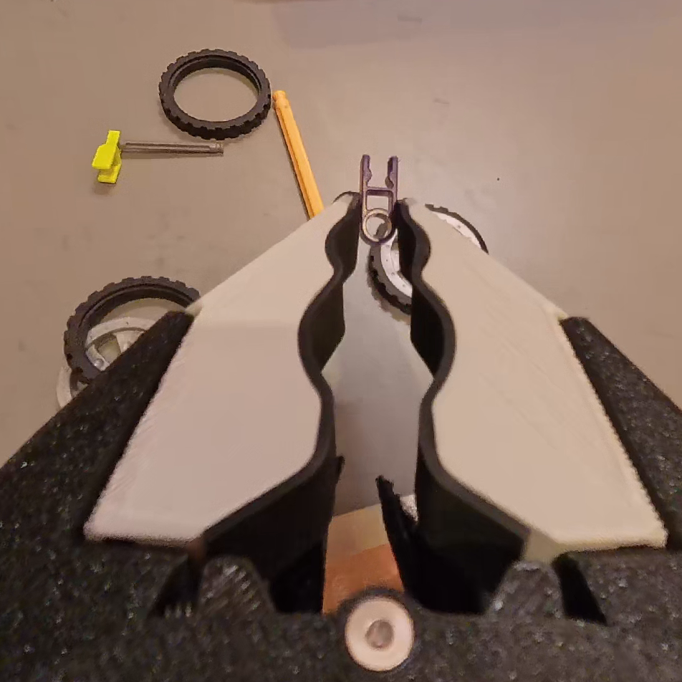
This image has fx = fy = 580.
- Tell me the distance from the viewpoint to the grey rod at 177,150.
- 224 mm
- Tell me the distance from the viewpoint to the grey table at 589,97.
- 247 mm
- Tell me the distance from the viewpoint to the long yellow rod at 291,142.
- 224 mm
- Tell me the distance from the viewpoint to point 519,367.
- 85 mm
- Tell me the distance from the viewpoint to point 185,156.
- 226 mm
